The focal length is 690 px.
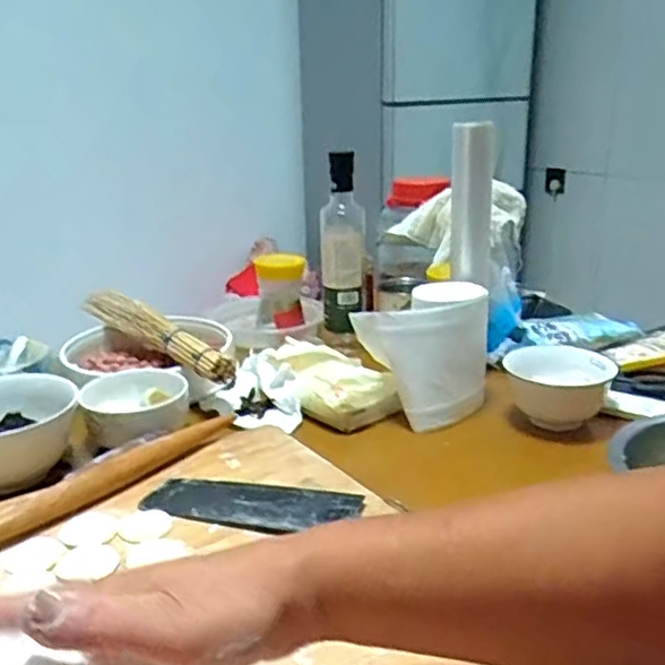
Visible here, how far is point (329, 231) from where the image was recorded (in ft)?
3.014

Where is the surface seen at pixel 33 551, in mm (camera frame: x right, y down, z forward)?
(-219, 160, 508)

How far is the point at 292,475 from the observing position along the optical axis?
2.016 ft

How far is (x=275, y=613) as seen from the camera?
12.30 inches

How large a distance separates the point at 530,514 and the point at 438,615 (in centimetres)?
6.4

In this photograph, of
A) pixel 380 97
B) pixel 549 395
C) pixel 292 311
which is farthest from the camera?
pixel 380 97

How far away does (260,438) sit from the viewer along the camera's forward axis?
0.691m

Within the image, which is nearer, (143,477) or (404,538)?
(404,538)

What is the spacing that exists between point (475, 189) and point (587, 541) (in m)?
0.568

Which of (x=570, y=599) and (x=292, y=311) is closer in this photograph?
(x=570, y=599)

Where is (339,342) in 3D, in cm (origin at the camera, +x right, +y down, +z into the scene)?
(1.0, 1.4, 98.2)

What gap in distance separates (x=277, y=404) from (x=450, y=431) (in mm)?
196

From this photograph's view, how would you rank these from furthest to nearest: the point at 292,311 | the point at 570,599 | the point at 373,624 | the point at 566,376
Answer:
the point at 292,311 > the point at 566,376 > the point at 373,624 > the point at 570,599

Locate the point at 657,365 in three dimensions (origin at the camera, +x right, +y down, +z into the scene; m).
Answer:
(0.402, 0.041, 0.857)

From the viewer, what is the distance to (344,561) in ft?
1.058

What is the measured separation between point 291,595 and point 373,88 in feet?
8.283

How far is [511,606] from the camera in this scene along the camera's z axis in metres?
0.307

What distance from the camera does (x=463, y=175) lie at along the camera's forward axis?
2.581 ft

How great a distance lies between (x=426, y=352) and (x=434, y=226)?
0.385m

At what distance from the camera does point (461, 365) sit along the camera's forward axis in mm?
742

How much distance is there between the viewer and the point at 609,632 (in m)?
0.301

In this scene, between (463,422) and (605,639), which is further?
(463,422)

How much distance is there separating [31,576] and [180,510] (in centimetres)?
12.1
